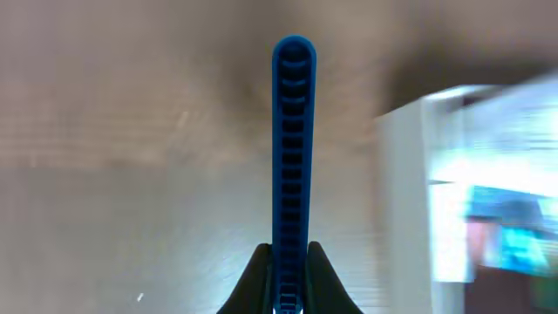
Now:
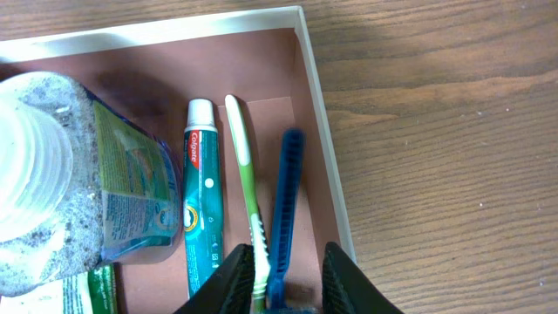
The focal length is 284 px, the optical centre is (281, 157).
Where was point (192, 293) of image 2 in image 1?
on the gripper
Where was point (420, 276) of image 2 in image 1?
out of view
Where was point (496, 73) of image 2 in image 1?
out of view
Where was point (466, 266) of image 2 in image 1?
out of view
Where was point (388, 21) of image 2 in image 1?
out of view
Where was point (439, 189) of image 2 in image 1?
out of view
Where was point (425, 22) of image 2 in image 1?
out of view
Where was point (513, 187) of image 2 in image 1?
out of view
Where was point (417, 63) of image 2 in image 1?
out of view
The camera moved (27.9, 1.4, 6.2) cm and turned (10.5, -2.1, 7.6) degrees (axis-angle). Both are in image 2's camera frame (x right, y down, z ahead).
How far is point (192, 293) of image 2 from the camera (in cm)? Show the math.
Same point in image 1: it moves with the camera, so can't triangulate
Depth ≈ 6.1 cm
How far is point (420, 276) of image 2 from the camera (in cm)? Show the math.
Same point in image 1: out of view, so can't triangulate
Depth ≈ 18.3 cm
